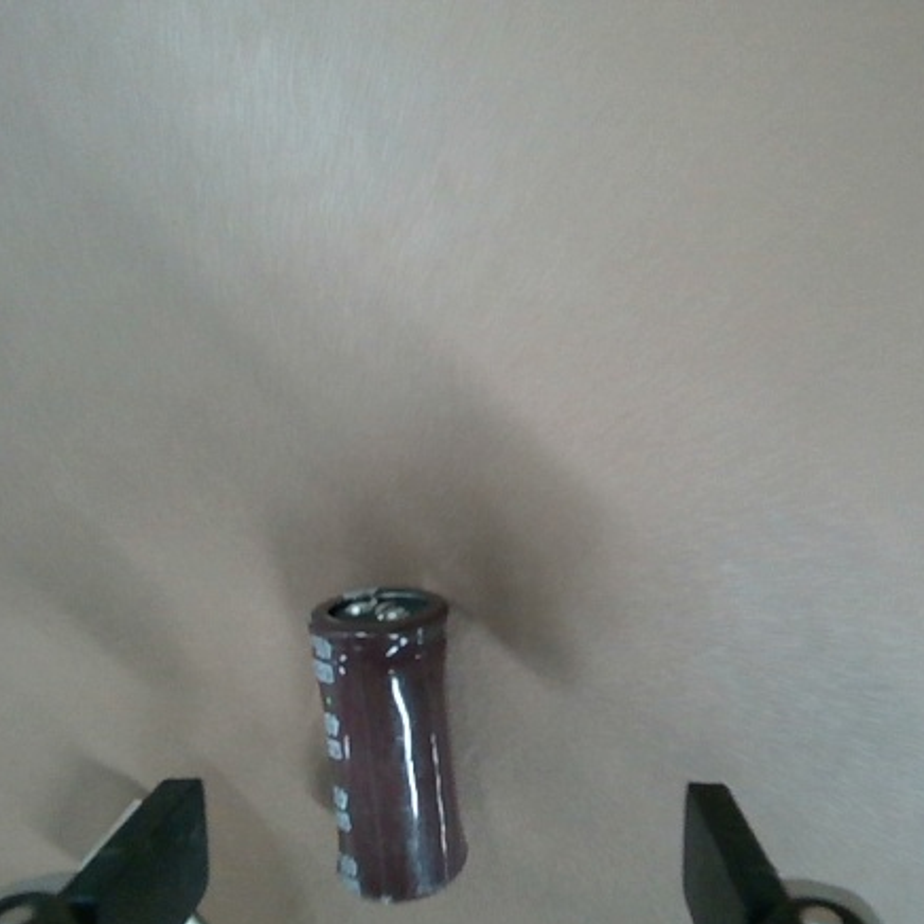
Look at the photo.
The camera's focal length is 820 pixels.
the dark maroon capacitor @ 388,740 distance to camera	16.5 cm
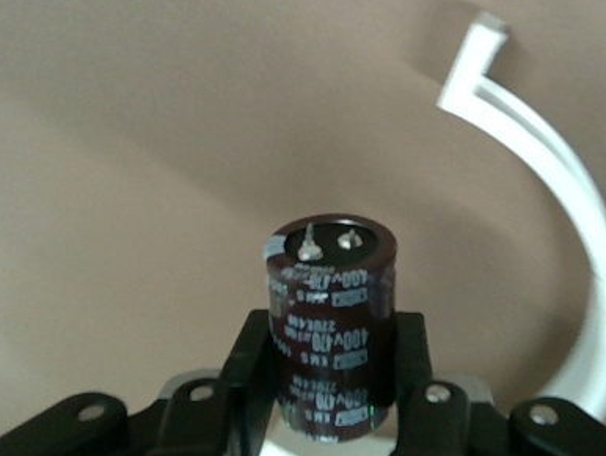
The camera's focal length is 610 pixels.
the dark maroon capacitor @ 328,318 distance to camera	12.9 cm
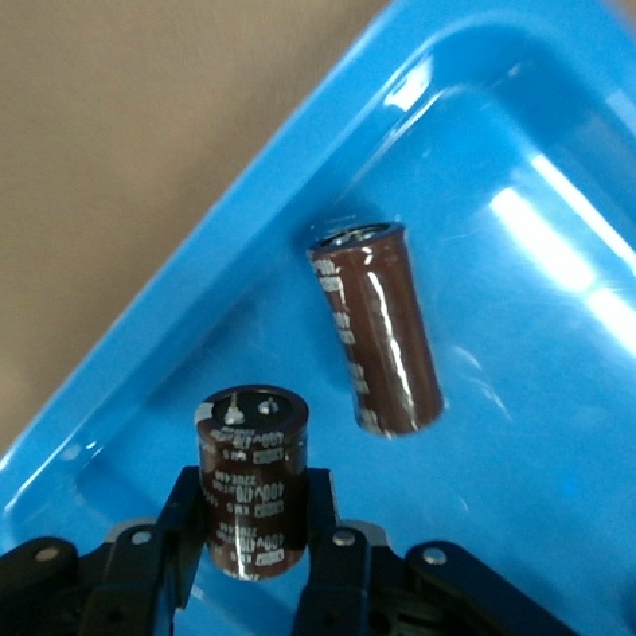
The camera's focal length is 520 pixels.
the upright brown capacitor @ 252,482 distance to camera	12.7 cm
